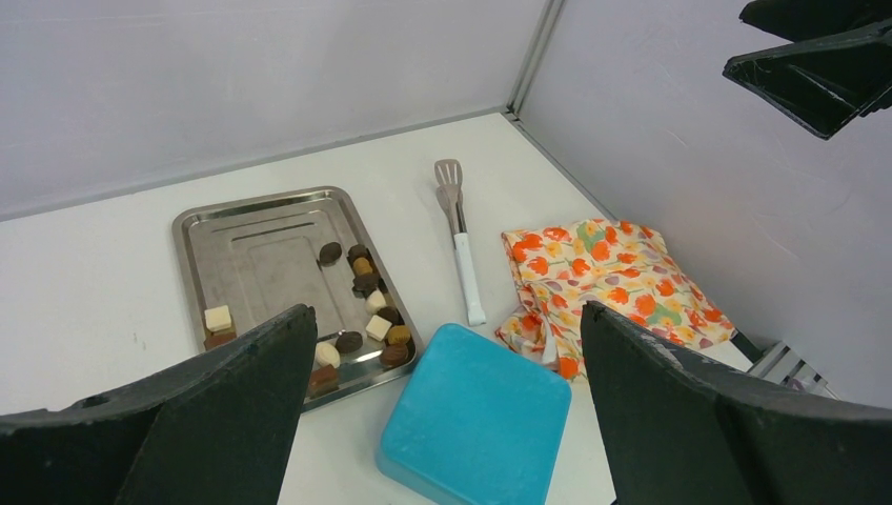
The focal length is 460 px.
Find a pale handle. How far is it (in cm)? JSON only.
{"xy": [463, 246], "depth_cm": 69.5}
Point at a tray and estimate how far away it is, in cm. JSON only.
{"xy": [249, 241], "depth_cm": 65.5}
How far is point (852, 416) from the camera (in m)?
0.055
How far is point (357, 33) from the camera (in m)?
0.718
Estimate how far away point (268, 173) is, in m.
0.749
